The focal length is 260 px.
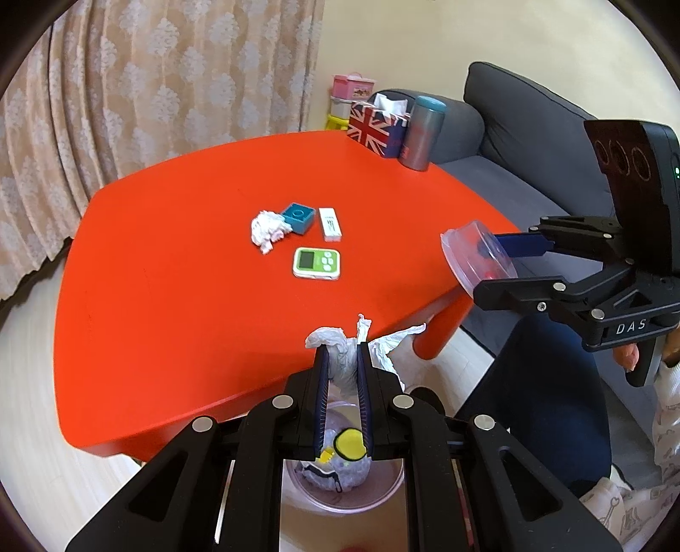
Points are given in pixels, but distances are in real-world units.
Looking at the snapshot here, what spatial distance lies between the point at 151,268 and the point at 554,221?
1.308 feet

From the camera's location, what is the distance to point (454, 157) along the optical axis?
0.74 metres

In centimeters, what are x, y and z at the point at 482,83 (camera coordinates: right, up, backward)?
(55.9, 82.3, -69.3)

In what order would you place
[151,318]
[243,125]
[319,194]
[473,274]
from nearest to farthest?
[473,274] → [151,318] → [319,194] → [243,125]

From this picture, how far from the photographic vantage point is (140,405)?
5.88 inches

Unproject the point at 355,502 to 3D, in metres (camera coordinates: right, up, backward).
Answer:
(0.023, -0.431, -0.395)

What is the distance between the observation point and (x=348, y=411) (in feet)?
1.60

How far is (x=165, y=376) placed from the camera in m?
0.17

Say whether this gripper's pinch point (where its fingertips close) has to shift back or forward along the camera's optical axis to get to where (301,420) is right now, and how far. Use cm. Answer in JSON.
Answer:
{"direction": "back", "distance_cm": 5.9}

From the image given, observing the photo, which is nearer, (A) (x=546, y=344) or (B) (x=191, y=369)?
(B) (x=191, y=369)

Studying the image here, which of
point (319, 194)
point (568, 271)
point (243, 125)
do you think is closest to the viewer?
point (319, 194)

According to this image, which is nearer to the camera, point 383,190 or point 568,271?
point 383,190

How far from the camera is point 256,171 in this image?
15.89 inches

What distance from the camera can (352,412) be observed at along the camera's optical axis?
492 millimetres

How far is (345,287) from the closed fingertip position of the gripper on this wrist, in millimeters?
137

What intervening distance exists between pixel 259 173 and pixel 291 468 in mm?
508

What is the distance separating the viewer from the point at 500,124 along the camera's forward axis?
74.7 centimetres

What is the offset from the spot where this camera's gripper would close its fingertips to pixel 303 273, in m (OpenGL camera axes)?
(-0.040, 0.049, -0.128)

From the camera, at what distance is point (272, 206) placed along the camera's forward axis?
0.34 metres

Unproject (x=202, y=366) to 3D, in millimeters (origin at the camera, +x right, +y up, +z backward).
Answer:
(-115, -65, -186)

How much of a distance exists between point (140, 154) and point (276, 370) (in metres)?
1.21

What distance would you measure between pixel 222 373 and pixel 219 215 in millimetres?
219

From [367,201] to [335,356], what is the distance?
1.008ft

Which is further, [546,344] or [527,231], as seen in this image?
[527,231]

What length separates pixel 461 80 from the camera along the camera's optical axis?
101.4cm

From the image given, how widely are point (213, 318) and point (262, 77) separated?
4.228 feet

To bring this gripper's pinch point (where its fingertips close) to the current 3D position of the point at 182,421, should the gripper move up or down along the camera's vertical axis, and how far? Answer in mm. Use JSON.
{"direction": "down", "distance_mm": 70}
